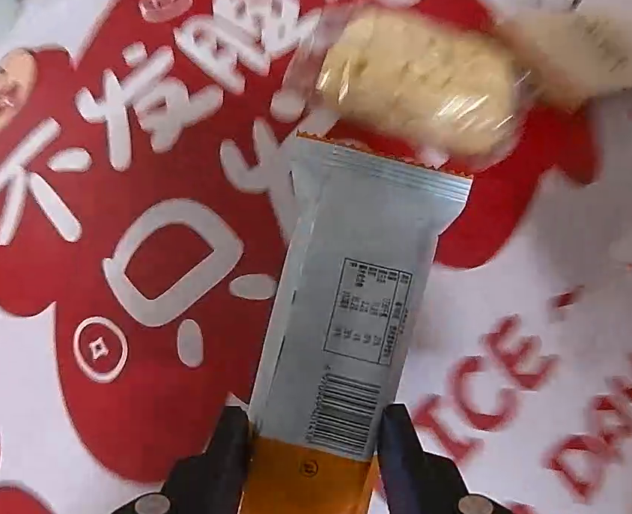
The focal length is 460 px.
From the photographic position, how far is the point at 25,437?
16.7cm

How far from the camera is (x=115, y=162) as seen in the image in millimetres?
207

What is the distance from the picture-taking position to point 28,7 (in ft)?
0.85

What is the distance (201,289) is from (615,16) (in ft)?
1.04

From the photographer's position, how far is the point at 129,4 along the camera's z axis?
246 mm

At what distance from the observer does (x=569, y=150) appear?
0.20 metres

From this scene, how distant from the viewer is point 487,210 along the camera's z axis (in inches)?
7.55

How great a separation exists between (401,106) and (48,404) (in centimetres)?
19.6

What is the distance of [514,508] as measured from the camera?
15.2 cm

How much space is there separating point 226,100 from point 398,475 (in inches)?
7.37

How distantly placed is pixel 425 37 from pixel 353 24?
34 millimetres

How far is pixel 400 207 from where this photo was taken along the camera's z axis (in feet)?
0.40

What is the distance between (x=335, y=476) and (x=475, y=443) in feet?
0.29

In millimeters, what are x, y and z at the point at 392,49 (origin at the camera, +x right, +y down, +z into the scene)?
(33, -90, 182)

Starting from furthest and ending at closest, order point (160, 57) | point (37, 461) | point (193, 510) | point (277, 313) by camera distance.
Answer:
point (160, 57), point (37, 461), point (277, 313), point (193, 510)

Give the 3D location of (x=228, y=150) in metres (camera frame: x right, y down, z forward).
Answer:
(-0.040, -0.049, 0.205)

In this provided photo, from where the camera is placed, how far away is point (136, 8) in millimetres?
244

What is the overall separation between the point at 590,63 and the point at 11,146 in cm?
31.2

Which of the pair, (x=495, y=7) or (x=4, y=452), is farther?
(x=495, y=7)

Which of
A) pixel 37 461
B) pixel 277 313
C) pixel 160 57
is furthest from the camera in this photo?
pixel 160 57

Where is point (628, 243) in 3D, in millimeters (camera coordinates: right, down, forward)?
(150, -10, 185)

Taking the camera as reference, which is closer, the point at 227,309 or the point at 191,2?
the point at 227,309

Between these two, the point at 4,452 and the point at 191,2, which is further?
the point at 191,2
